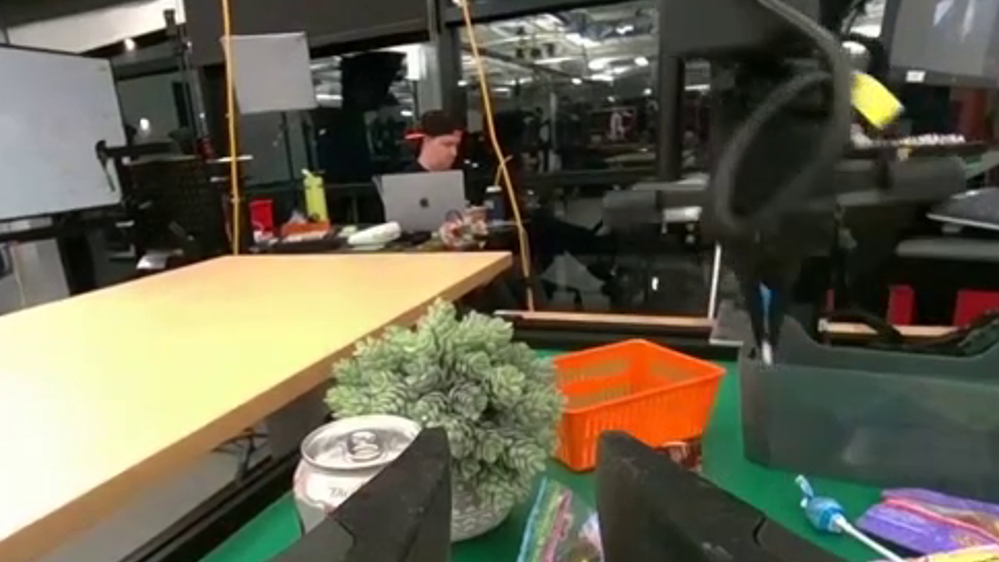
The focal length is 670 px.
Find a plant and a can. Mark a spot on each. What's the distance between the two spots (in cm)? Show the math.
Plant: pixel (444, 375), depth ≈ 39.1 cm
Can: pixel (351, 447), depth ≈ 29.5 cm
Gap in the image plane ≈ 5.0 cm
Depth gap = 39.1 - 29.5 = 9.6 cm
Distance = √(gap in the image plane² + depth gap²) = √(5.0² + 9.6²) = 10.8 cm
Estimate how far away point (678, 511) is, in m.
0.077
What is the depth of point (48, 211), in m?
3.223
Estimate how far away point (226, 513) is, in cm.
46.1
